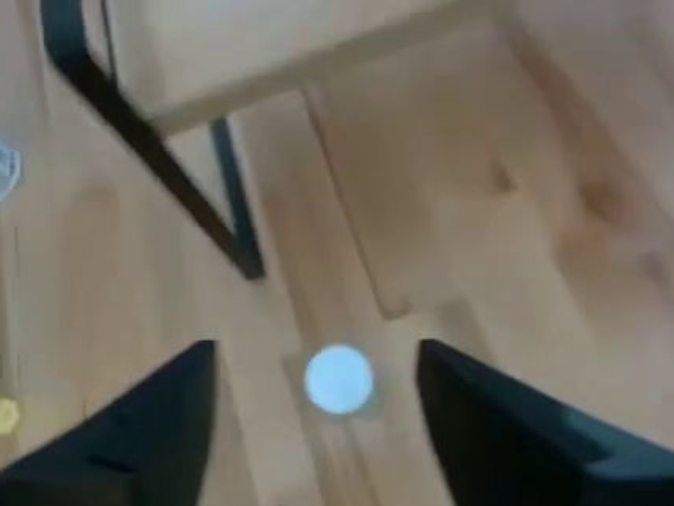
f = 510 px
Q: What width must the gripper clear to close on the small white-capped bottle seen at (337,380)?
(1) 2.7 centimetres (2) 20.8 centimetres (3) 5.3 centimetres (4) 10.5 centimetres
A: 1
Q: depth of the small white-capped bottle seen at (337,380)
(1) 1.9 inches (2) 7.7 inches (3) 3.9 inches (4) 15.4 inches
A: 2
